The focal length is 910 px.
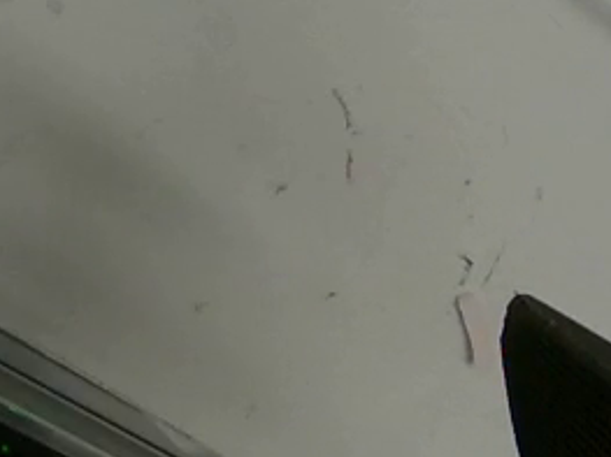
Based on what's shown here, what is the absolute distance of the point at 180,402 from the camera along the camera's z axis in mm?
362

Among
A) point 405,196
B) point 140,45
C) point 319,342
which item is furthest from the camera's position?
point 319,342

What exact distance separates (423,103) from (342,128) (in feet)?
0.10

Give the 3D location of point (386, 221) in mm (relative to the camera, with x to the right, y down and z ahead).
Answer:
(30, -3, 344)

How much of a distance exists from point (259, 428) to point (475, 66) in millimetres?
169

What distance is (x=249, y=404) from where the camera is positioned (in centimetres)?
37.0

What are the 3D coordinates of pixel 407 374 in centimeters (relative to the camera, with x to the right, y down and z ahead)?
(4.2, 6.0, 38.1)

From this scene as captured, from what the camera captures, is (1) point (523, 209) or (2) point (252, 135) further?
(1) point (523, 209)

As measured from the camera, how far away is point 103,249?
324 millimetres

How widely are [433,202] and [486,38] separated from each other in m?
0.06

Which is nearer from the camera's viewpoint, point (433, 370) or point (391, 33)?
point (391, 33)

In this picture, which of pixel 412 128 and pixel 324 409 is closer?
pixel 412 128

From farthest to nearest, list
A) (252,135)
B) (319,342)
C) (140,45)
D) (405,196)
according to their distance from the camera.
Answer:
(319,342) > (405,196) > (252,135) > (140,45)

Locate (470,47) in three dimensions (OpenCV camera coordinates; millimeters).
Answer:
(57, -63, 319)

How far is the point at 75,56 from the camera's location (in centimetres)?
29.0

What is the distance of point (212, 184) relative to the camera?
1.054 feet

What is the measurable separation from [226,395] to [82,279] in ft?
0.26

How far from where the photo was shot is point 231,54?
0.30 metres

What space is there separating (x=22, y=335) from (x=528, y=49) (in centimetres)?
21.0

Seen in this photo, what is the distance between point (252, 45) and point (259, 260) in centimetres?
8.3

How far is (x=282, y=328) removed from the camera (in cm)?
35.6

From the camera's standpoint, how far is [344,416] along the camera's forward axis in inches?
15.10

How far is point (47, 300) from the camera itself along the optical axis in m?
0.33
